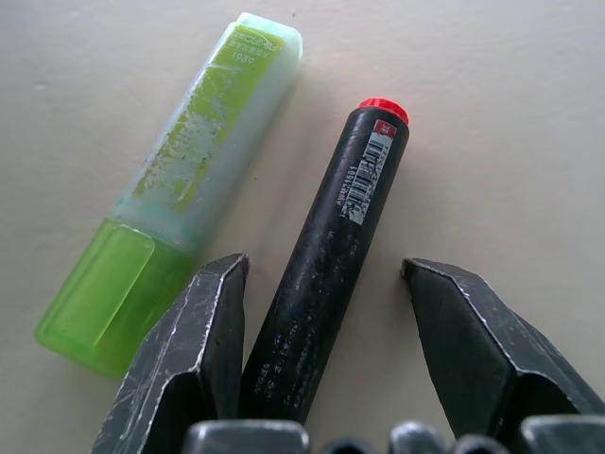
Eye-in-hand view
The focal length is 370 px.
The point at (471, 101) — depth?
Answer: 123 millimetres
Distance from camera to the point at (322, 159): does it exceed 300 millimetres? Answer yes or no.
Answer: No
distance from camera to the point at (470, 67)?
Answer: 127 millimetres
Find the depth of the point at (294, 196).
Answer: 111 millimetres
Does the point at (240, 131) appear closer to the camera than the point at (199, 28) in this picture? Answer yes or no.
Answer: Yes
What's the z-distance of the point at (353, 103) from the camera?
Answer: 121 millimetres
